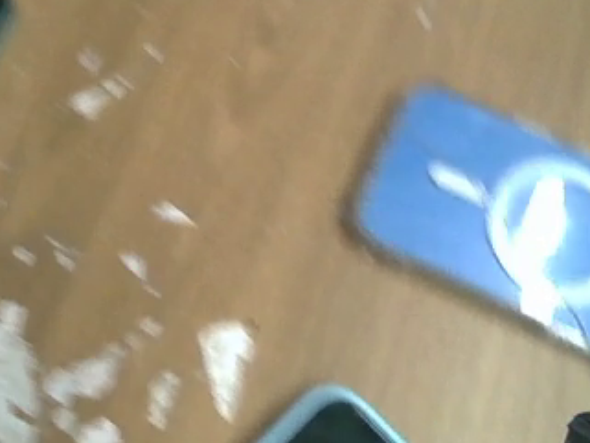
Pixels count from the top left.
- How far back from the lens is pixel (324, 313)? In centimeters, please.
= 27.5
- How far back from the lens is pixel (208, 407)? In centimeters, please.
= 25.9
- How far back from the lens is pixel (396, 289)? In centimeters, please.
= 28.2
